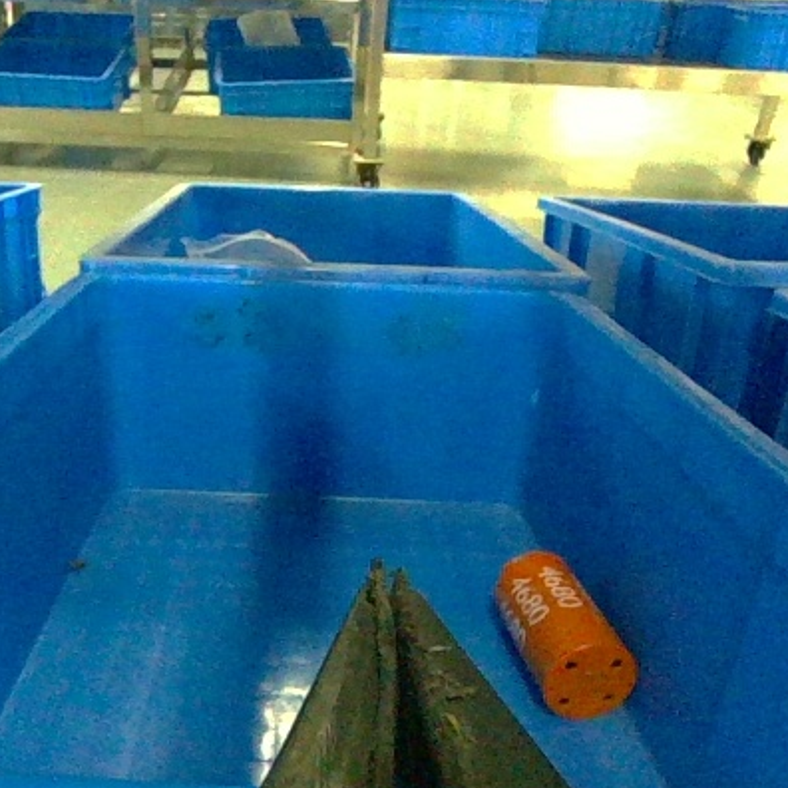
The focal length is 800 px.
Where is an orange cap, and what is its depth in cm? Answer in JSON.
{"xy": [564, 631], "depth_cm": 37.0}
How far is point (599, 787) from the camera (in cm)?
34.2
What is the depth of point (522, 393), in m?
0.540
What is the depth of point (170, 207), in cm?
82.7
